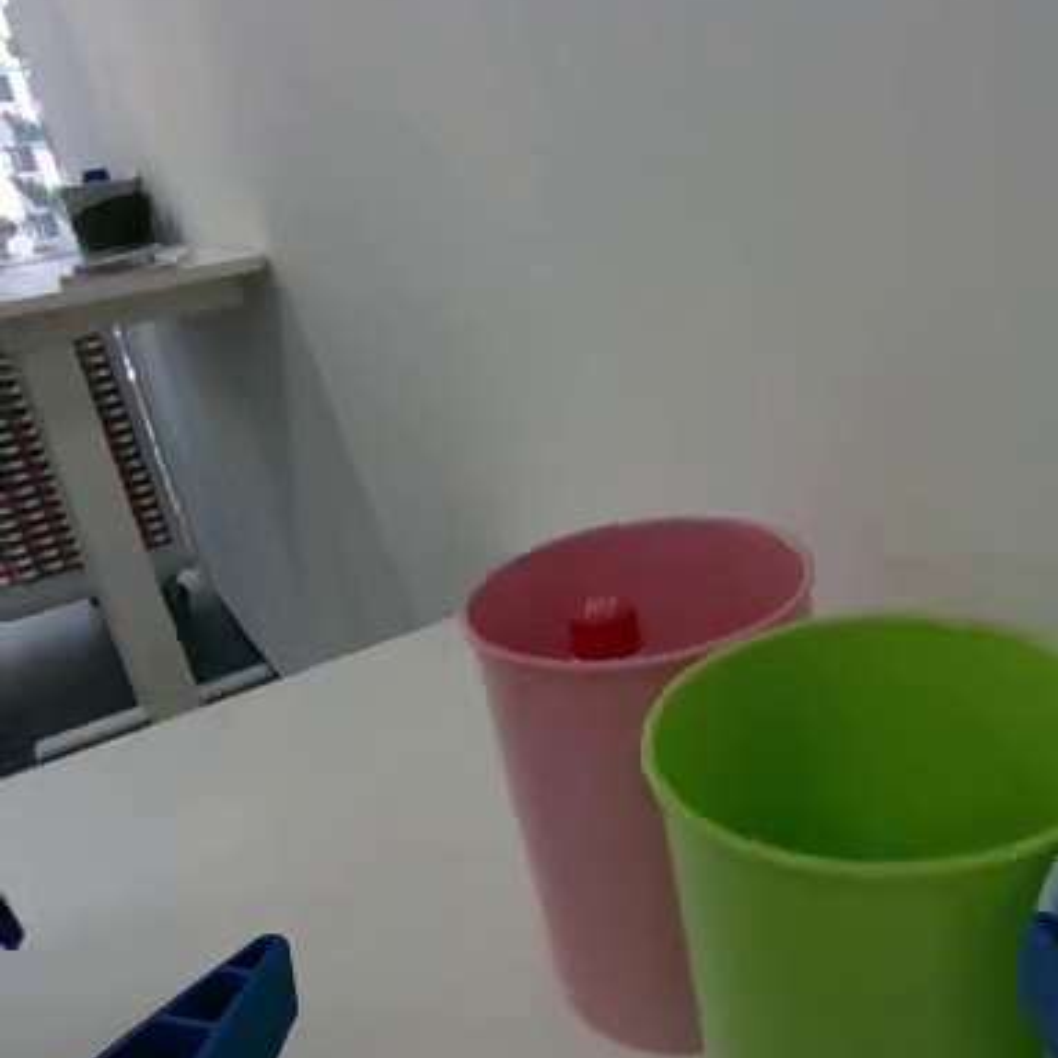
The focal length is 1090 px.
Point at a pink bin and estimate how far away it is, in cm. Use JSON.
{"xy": [595, 846], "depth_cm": 48.4}
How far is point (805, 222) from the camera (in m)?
0.592
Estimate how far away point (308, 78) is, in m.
1.140
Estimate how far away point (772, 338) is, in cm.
64.9
